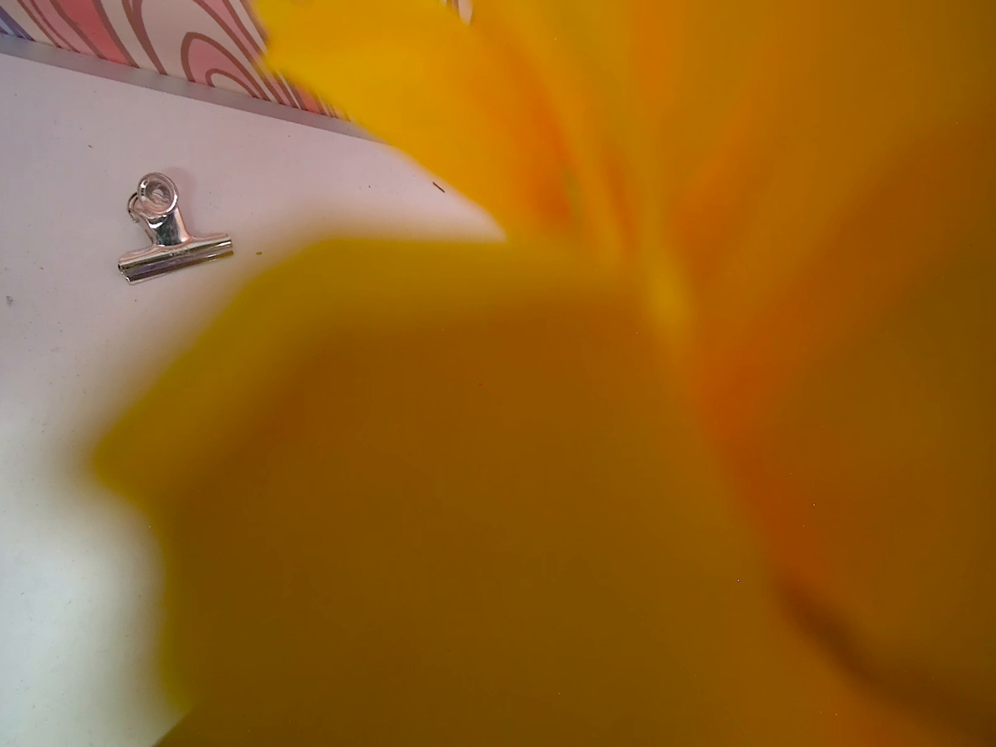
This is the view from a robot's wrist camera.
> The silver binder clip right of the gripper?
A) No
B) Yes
A
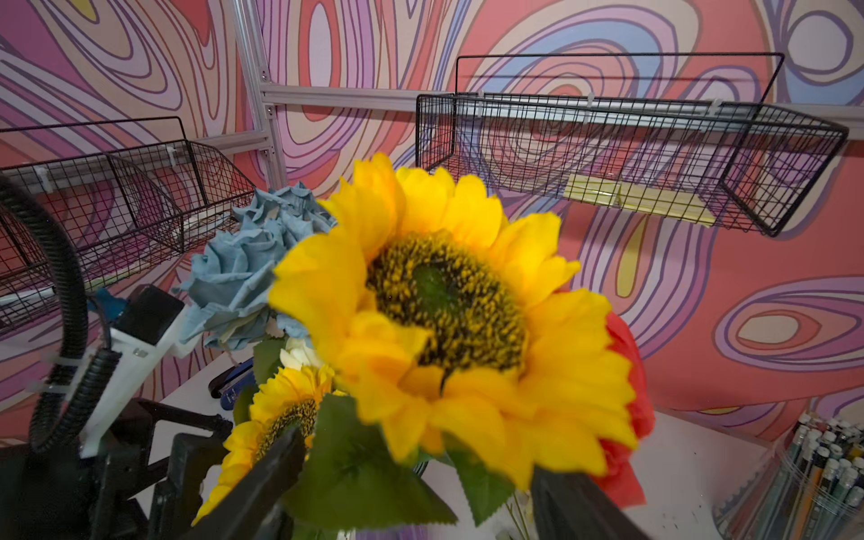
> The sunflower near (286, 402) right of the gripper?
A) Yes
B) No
B
